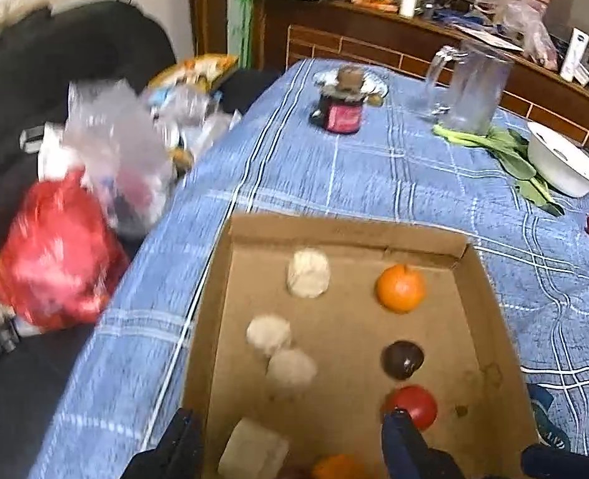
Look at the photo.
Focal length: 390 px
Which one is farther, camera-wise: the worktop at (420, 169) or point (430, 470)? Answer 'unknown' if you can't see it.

The worktop at (420, 169).

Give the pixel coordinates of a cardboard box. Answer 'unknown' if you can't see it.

(345, 226)

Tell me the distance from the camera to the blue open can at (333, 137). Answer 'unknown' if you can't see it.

unknown

